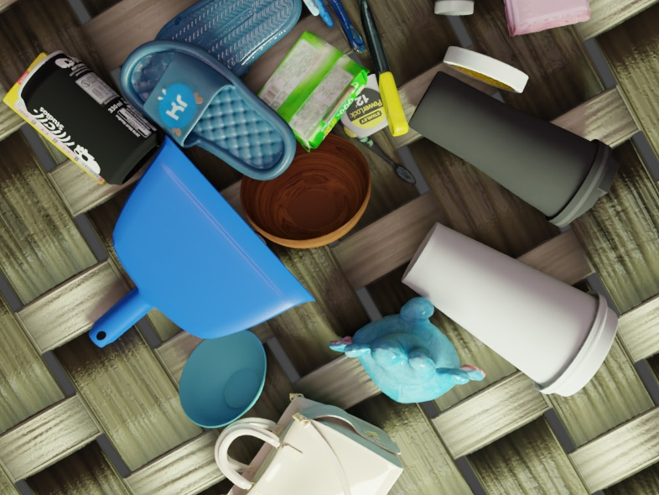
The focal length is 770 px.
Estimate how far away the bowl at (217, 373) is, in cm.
91.8
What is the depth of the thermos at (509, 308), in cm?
88.1
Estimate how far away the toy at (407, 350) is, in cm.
86.3
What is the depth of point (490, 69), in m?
0.847
